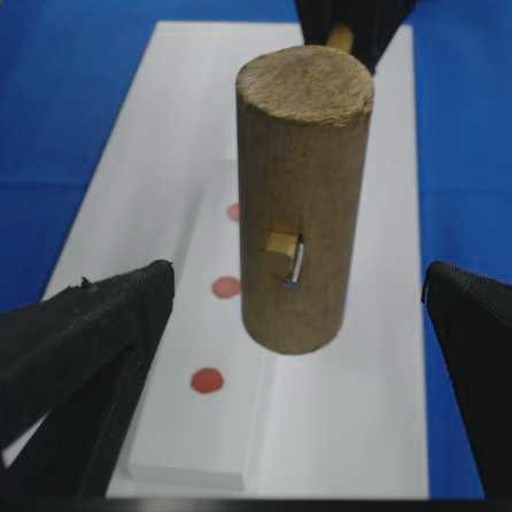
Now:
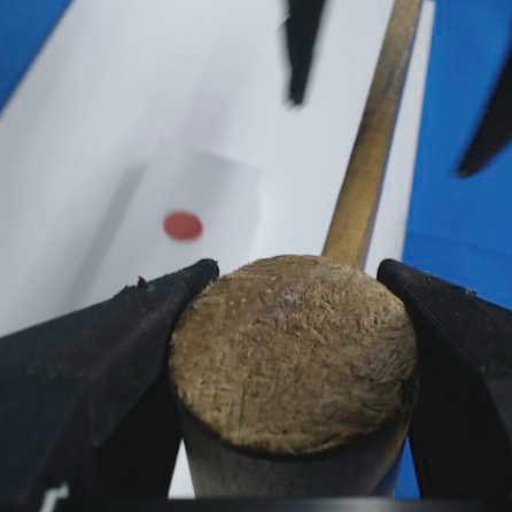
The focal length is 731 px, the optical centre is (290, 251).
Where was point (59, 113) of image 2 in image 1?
[135, 164]
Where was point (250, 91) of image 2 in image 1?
hidden
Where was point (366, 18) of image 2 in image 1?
hidden
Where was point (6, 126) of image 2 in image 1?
[99, 182]
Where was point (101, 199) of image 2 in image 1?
[179, 213]
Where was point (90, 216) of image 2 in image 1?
[173, 226]
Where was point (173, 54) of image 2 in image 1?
[212, 107]
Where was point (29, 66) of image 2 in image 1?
[106, 139]
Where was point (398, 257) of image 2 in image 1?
[419, 206]
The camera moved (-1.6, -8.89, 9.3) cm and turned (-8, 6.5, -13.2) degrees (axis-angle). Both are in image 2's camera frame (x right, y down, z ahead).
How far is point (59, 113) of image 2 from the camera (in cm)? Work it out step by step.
Same point in image 1: (135, 164)
Lens distortion: small
With the camera's turn undone = (135, 164) rotated by (8, -6.5, 13.2) degrees = (78, 9)
Disparity in y = 9 - 113 = -104 px
Pixels from centre = 9 - 251 = -242 px
Depth = (focal length · move down - pixels from centre · move ahead) / disparity = (731 · (-8.89) - (-242) · 9.3) / (-104) = (-6498.59 - (-2250.6)) / (-104) = -4247.99 / (-104) = 40.8 cm
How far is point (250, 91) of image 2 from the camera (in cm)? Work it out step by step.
Same point in image 1: hidden, so can't triangulate
Depth by eye ≈ 45.7 cm
